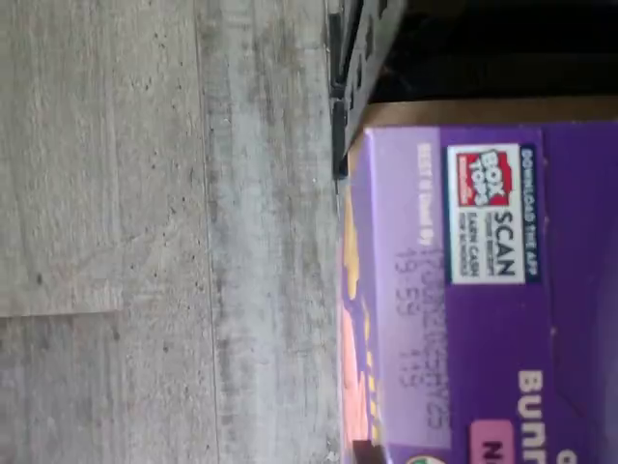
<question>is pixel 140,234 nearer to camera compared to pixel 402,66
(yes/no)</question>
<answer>No</answer>
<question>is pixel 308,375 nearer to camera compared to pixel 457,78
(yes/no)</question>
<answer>No</answer>
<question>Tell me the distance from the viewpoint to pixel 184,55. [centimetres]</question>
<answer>39</answer>
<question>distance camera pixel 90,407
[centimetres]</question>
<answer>38</answer>
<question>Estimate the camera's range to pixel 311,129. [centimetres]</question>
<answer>39</answer>
